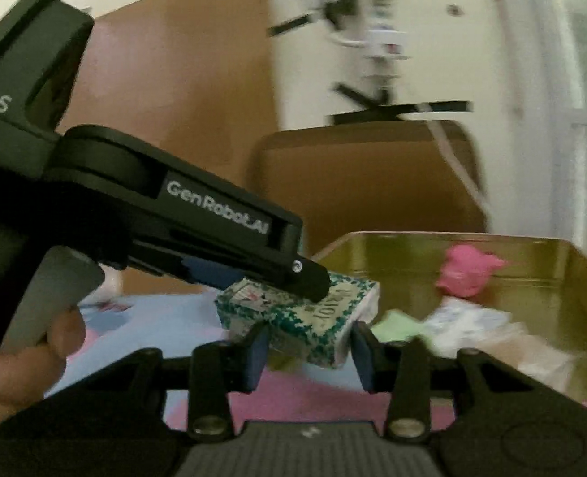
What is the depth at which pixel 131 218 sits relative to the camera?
81 millimetres

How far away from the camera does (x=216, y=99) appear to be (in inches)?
19.02

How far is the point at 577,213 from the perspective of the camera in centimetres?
38.5

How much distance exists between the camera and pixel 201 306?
18.17 inches

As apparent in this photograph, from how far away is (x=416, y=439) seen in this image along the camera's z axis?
1.96 inches

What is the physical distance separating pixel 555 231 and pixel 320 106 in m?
0.446

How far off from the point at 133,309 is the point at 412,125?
512 mm

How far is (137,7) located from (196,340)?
578mm

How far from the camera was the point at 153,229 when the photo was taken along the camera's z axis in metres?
0.087

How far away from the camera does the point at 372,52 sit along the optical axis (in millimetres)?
393

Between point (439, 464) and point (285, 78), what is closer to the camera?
point (439, 464)

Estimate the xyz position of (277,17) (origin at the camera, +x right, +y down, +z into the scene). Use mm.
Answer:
(-30, -360, 454)

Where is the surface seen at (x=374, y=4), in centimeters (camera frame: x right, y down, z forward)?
(11.5, -34.8, 39.0)

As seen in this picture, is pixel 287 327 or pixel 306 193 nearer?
pixel 287 327

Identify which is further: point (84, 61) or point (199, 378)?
point (84, 61)

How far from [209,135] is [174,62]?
5.73 inches

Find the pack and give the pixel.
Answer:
(304, 316)

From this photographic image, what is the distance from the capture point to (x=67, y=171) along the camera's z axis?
6.5 cm
